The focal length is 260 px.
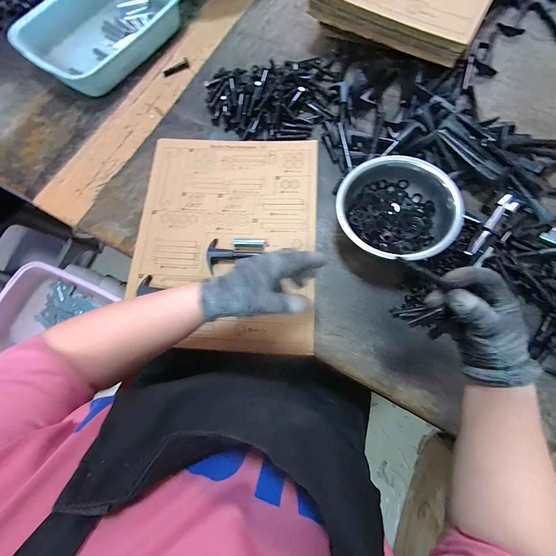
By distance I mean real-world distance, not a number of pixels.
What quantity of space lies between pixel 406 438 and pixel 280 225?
1.03 m

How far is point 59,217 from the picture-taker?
48.6 centimetres

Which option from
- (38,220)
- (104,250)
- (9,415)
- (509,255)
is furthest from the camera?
(104,250)

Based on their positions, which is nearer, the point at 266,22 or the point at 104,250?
the point at 266,22

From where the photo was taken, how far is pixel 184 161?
1.594 feet

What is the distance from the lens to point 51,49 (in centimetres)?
57.1

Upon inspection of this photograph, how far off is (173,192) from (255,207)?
0.15 m

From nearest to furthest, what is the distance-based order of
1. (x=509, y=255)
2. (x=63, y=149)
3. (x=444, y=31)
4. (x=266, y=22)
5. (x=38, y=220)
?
(x=509, y=255)
(x=444, y=31)
(x=63, y=149)
(x=266, y=22)
(x=38, y=220)

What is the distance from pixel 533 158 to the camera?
1.515ft

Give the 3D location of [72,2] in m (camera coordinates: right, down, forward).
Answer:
(-0.443, -0.594, 0.563)

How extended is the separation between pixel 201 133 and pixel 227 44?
25.2cm

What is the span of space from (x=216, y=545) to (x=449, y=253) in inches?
17.96

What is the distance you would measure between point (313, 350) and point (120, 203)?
43.2cm

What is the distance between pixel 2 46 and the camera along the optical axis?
611 millimetres

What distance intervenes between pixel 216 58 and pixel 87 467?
728 mm

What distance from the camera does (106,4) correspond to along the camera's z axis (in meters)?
0.59

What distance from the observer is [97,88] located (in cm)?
54.1

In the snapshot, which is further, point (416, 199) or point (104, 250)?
point (104, 250)

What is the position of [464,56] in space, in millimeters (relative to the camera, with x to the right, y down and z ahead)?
(387, -459, 542)

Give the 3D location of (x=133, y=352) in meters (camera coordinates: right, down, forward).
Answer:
(-0.151, 0.077, 0.272)

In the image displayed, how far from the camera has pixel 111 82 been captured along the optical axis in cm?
55.0

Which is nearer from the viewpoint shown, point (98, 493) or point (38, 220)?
point (98, 493)

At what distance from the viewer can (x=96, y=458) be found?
0.17m
